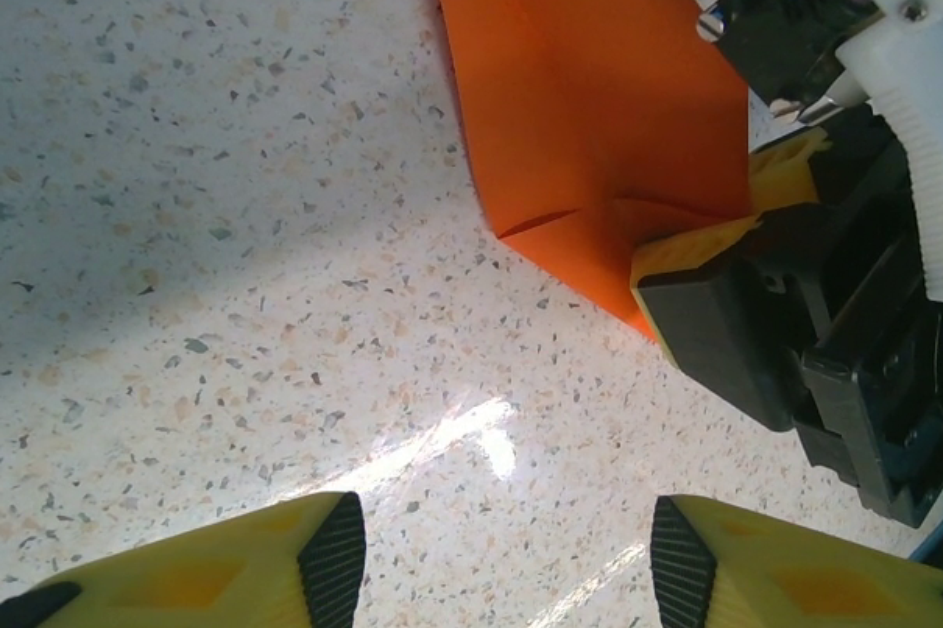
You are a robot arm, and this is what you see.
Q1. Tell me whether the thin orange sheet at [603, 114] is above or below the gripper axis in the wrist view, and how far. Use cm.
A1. up: 4.1 centimetres

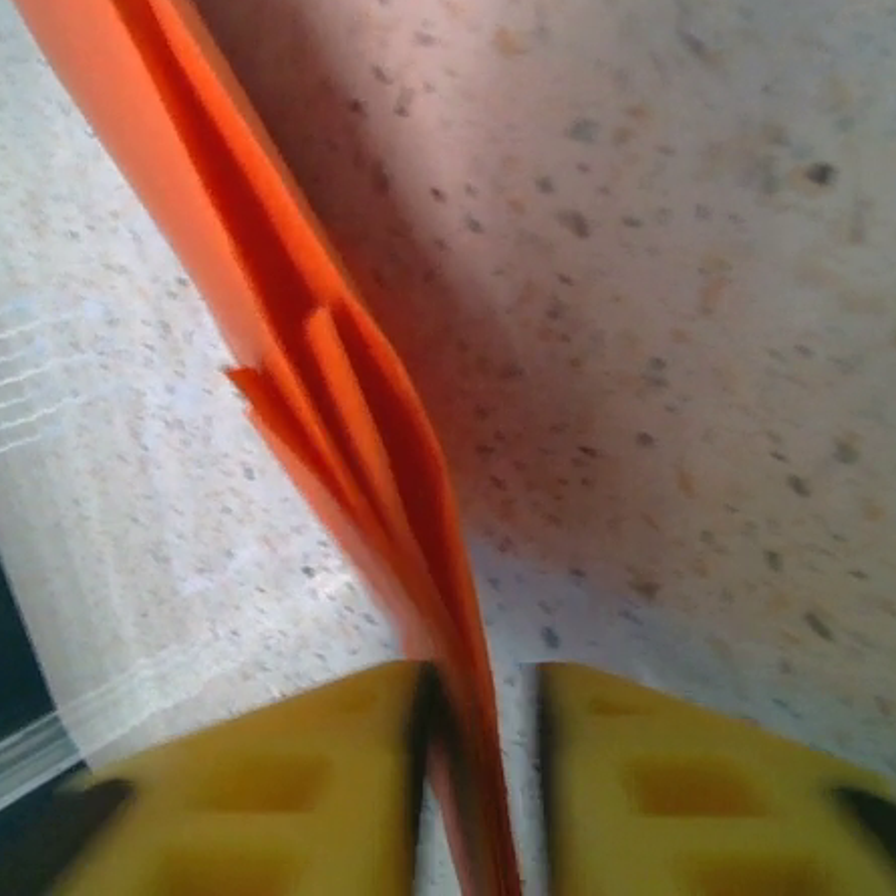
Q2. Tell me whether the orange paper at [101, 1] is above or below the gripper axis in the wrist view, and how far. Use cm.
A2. up: 7.4 centimetres

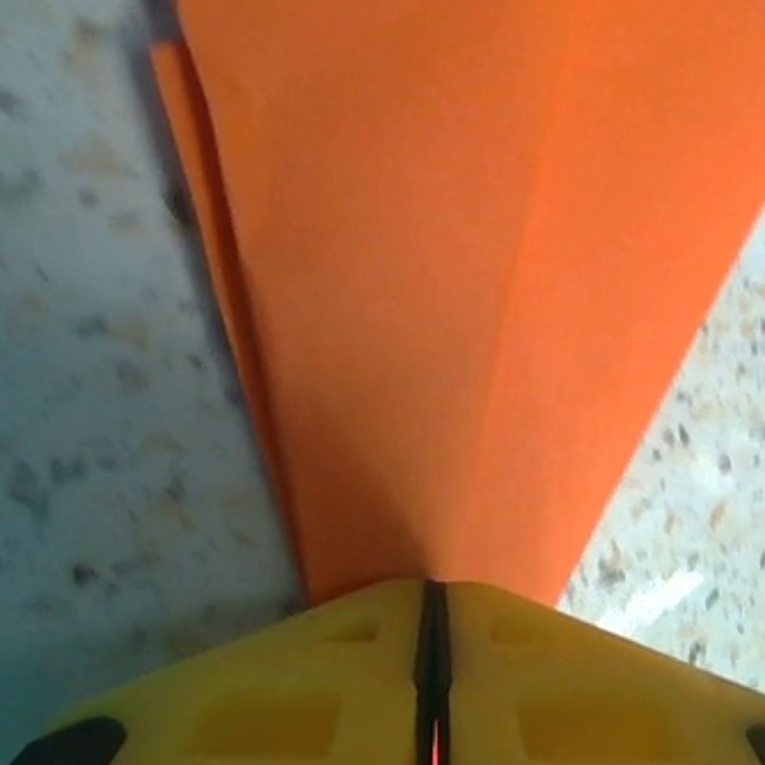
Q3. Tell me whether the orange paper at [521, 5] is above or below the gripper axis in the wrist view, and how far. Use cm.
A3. up: 5.9 centimetres

